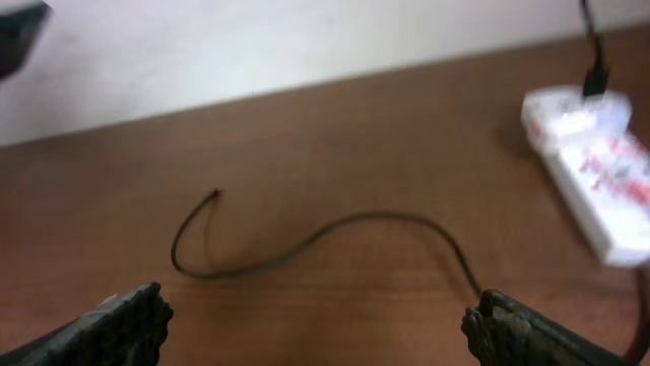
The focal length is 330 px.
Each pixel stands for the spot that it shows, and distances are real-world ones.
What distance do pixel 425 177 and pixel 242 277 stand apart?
0.214 metres

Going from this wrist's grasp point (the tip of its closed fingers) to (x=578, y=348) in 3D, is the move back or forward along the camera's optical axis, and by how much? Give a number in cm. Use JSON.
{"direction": "back", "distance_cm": 3.5}

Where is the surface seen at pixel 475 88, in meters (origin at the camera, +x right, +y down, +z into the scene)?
(0.215, -0.130, 0.459)

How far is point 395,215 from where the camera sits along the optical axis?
328mm

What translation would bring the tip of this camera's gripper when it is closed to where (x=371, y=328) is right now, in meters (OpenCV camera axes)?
(0.038, 0.077, 0.156)

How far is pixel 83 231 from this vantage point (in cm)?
43.7

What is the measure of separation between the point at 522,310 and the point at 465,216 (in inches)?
9.70

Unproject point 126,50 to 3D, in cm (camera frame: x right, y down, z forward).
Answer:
(-35.3, -23.7, 58.9)

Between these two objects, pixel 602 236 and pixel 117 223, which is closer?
pixel 602 236

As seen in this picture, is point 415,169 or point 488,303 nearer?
point 488,303

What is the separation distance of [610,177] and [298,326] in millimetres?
283

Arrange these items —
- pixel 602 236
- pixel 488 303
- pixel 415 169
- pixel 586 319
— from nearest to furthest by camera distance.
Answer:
1. pixel 488 303
2. pixel 586 319
3. pixel 602 236
4. pixel 415 169

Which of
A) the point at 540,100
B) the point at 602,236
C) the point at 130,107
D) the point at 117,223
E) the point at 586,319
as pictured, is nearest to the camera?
the point at 586,319

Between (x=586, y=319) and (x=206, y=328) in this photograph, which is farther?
(x=206, y=328)

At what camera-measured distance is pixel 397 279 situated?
0.276m

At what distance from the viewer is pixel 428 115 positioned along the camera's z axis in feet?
1.441

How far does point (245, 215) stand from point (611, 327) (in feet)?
1.085

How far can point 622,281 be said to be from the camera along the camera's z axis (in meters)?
0.232

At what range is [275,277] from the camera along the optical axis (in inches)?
12.11

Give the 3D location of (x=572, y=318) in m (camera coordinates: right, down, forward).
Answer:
(0.171, 0.093, 0.223)

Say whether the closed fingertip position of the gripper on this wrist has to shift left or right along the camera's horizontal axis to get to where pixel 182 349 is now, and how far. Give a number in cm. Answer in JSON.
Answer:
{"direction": "left", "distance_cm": 11.8}

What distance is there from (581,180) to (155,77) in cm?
66.5

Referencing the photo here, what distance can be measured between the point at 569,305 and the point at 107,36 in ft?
2.417

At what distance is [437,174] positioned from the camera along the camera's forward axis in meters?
0.354

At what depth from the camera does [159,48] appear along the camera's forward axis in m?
0.580

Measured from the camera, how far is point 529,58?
1.582 ft

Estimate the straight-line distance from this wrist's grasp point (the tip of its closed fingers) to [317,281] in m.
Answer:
0.206
